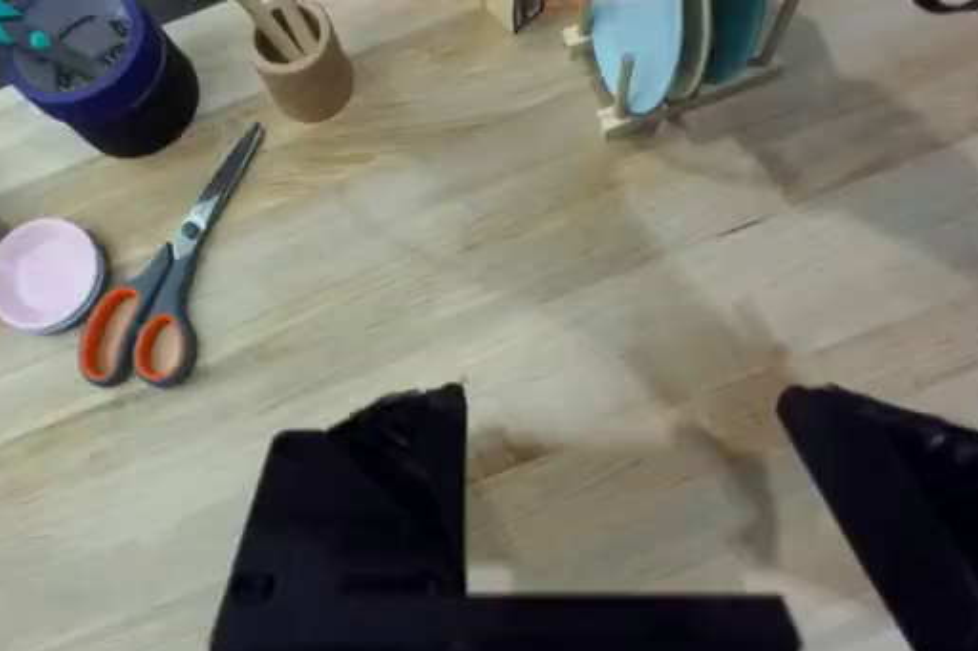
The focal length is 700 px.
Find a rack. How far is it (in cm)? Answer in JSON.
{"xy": [629, 123], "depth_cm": 46.3}
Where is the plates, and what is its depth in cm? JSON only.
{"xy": [648, 46], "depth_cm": 40.7}
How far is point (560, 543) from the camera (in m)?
0.416
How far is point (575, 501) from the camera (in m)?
0.421
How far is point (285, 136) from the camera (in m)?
0.500
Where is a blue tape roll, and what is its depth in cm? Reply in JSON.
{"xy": [98, 56], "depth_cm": 44.5}
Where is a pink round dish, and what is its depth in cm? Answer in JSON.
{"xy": [46, 273], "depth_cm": 47.9}
